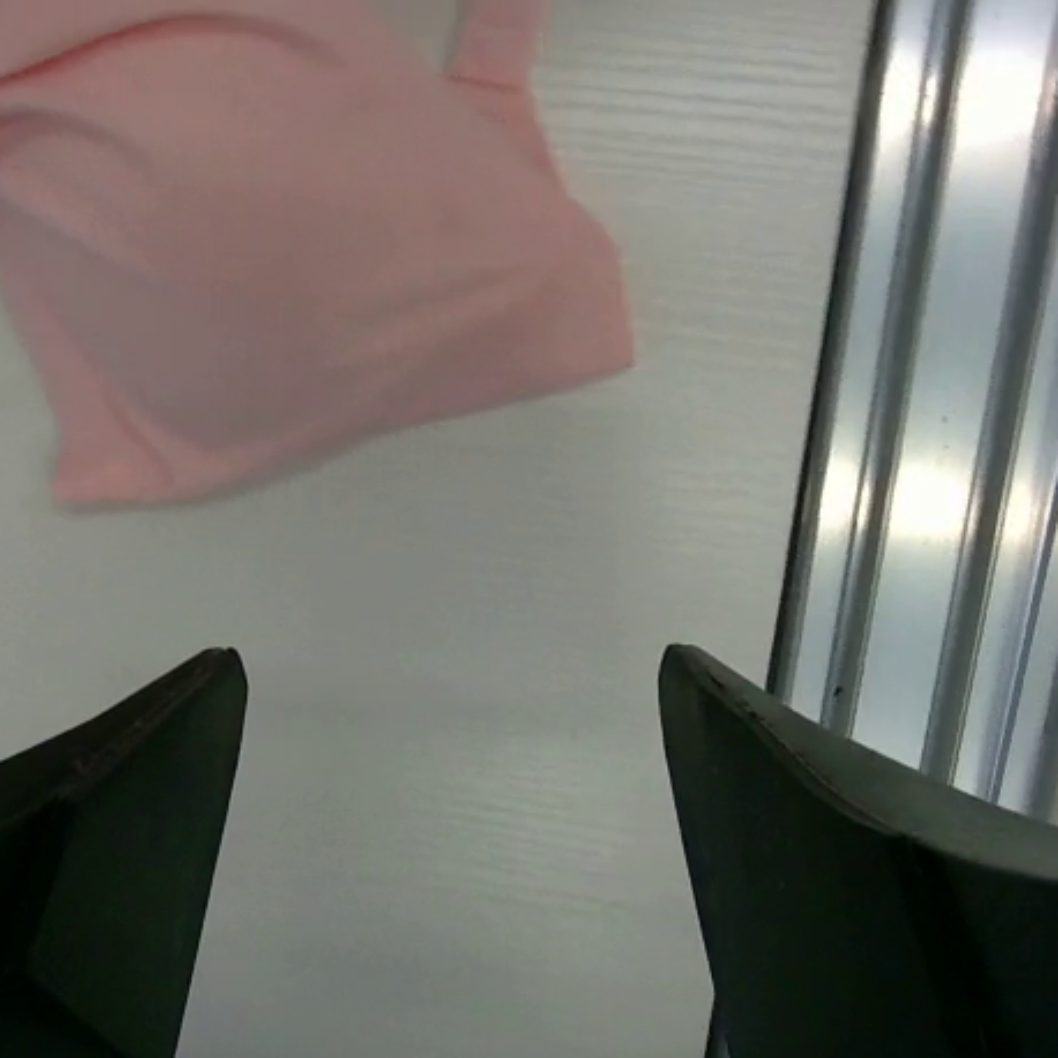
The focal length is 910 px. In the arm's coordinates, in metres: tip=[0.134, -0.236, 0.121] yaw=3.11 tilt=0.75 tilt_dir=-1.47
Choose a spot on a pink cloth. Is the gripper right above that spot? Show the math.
Pink cloth: pixel (285, 243)
Spot straight below the gripper: (503, 575)
Gap right in the picture ≈ -0.056 m
Gap up in the picture ≈ 0.089 m
Picture right, in the arm's axes = (cos(yaw), sin(yaw)) = (cos(3.11), sin(3.11)) = (-1.000, 0.032)
Picture up, in the arm's axes = (-sin(yaw), cos(yaw)) = (-0.032, -1.000)
Move = gap right × picture right + gap up × picture up = -0.056 × (-1.000, 0.032) + 0.089 × (-0.032, -1.000) = (0.053, -0.091) m
New position = tip + move = (0.134, -0.236) + (0.053, -0.091) = (0.187, -0.327) m
Distance to move = √(0.053² + (-0.091)²) = 0.105 m
Lined up (within 0.02 m)? 0.105 ≥ 0.02, so no
